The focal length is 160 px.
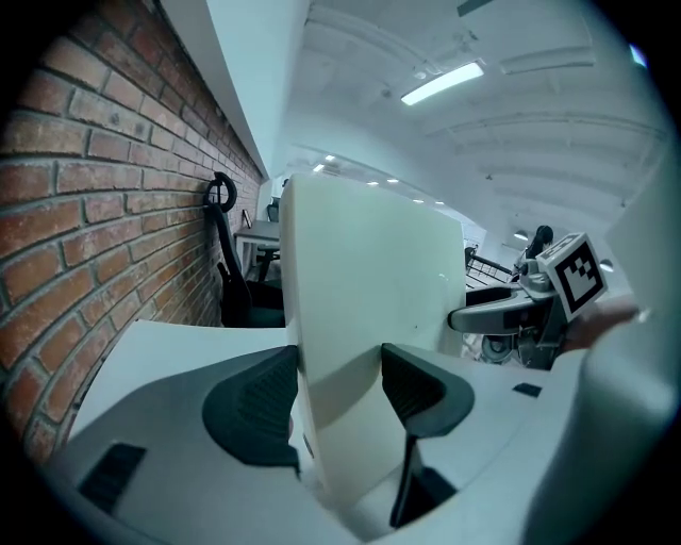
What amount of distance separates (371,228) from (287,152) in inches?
120.19

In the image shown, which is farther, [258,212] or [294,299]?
[258,212]

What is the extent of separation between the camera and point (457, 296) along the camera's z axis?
14.1 centimetres

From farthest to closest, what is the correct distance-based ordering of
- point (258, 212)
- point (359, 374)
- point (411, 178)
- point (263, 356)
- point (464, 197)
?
point (464, 197)
point (411, 178)
point (258, 212)
point (359, 374)
point (263, 356)

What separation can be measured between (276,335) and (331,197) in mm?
385

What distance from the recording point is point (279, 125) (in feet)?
5.473

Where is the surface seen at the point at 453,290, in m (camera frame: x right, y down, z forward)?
(0.111, 0.020, 0.138)

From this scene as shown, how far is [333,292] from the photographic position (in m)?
0.093

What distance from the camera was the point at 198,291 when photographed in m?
0.654

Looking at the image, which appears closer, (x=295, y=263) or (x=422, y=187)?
(x=295, y=263)

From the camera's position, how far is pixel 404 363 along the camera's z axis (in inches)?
2.69

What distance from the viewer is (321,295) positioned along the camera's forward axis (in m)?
0.091

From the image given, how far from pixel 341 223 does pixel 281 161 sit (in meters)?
2.995

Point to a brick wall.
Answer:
(97, 214)

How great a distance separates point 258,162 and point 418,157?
10.340 feet

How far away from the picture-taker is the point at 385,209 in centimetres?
10.5

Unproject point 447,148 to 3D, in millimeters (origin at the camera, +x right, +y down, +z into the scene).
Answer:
(2434, -2734, 2732)

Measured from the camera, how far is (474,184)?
3.323m
